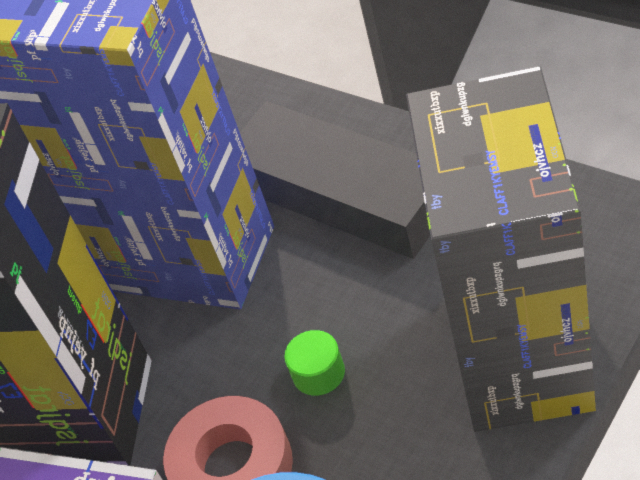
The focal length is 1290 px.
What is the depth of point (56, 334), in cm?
63.1
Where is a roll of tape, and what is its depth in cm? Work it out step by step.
Position in the image: (223, 429)
Edges: (168, 438), (286, 438)
Span in pixels = 286 − 168 = 118 px
Real span ≈ 6.6 cm
Depth = focal length × real span / span in pixels = 1290 × 6.6 / 118 = 72.2 cm
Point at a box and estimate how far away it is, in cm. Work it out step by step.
Position in the image: (506, 246)
Edges: (437, 264), (582, 235)
Span in pixels = √((582 − 437)² + (264 − 235)²) = 148 px
Real span ≈ 6.5 cm
Depth = focal length × real span / span in pixels = 1290 × 6.5 / 148 = 56.7 cm
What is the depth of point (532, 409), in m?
0.674
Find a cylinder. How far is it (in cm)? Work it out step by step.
Position in the image: (314, 362)
Edges: (304, 332), (324, 393)
Span in pixels = √((324 − 304)² + (393 − 332)²) = 64 px
Real span ≈ 3.6 cm
Depth = focal length × real span / span in pixels = 1290 × 3.6 / 64 = 72.6 cm
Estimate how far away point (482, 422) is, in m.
0.680
